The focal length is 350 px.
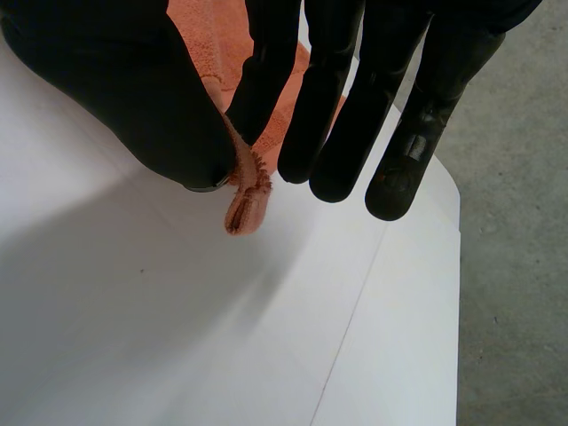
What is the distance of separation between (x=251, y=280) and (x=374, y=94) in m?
0.130

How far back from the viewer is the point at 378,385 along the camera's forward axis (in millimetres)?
240

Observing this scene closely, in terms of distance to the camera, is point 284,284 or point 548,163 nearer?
point 284,284

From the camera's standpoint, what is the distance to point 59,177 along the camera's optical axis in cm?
16.6

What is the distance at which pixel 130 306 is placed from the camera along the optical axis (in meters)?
0.159

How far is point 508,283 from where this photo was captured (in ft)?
2.301

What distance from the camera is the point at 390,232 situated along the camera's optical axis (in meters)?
0.360

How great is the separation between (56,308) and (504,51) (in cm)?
64.7

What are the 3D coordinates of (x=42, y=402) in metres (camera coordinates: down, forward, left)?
(0.069, 0.124, 0.085)

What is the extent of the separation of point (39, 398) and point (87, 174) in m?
0.101

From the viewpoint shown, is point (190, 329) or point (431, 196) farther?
point (431, 196)

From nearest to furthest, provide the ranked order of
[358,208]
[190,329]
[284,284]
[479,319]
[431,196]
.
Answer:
[190,329]
[284,284]
[358,208]
[431,196]
[479,319]

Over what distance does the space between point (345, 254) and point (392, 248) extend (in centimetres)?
8.1

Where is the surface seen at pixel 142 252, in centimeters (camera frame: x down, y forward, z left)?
(2.1, 17.5, 6.9)

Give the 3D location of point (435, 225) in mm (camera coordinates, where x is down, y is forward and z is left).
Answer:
(20, 451, -200)

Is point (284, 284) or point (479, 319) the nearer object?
point (284, 284)

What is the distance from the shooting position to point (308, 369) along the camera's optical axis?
0.207 m

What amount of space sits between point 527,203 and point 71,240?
2.310ft

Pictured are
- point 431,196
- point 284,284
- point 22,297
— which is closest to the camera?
point 22,297

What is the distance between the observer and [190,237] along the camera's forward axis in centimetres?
19.8

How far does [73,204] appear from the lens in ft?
0.538

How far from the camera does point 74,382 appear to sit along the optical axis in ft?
0.433

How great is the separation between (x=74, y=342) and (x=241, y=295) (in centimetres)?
8.8
